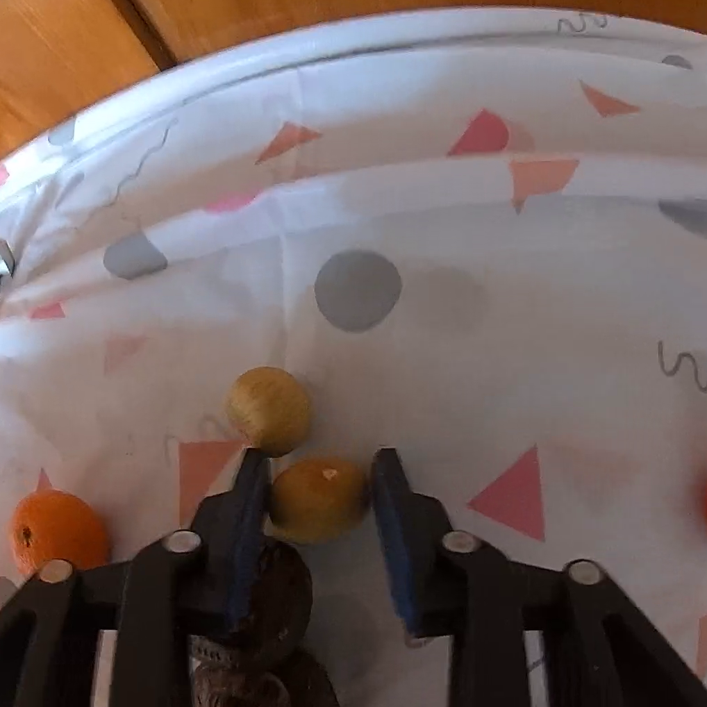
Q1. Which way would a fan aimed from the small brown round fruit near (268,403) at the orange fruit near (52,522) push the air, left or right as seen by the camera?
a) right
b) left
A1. b

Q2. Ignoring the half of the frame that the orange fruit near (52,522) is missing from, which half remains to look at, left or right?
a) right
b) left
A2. b

